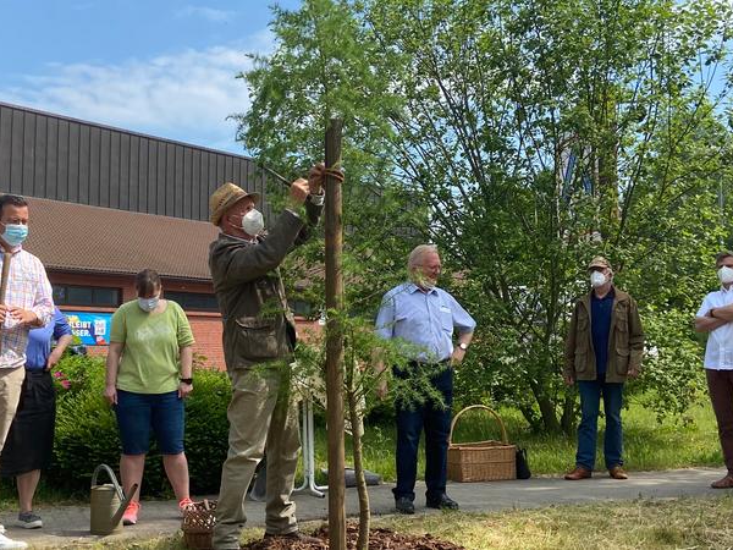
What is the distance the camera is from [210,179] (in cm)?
3476

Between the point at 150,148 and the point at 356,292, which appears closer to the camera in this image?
the point at 356,292

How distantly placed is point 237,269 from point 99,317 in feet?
73.8

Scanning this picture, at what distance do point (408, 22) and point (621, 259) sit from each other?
3491mm

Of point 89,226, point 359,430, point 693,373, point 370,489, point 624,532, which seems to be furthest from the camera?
point 89,226

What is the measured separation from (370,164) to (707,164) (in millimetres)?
6382

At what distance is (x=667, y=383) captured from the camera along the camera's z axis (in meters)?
9.94

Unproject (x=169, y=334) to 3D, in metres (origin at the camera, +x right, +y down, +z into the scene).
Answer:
(-1.27, 0.38, 6.11)

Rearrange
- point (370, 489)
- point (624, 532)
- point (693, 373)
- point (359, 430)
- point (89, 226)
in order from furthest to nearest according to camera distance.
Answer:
point (89, 226) > point (693, 373) > point (370, 489) > point (624, 532) > point (359, 430)

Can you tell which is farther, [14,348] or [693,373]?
[693,373]

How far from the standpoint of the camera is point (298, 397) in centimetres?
509

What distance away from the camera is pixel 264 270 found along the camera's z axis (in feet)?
14.9

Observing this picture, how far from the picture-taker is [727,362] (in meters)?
7.70

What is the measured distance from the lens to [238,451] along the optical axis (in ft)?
15.7

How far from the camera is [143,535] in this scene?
542 centimetres

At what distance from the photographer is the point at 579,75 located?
1014 cm

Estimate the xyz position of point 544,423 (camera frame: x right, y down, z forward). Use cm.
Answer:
(204, 171, 1107)

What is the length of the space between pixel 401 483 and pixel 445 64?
5988mm

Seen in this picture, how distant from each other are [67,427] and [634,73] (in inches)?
265

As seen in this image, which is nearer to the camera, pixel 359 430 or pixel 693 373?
pixel 359 430

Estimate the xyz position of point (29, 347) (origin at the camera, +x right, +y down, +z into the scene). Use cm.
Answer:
(-211, 46, 589)

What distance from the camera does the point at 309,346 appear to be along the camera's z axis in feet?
14.4

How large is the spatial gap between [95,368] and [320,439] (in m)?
3.52
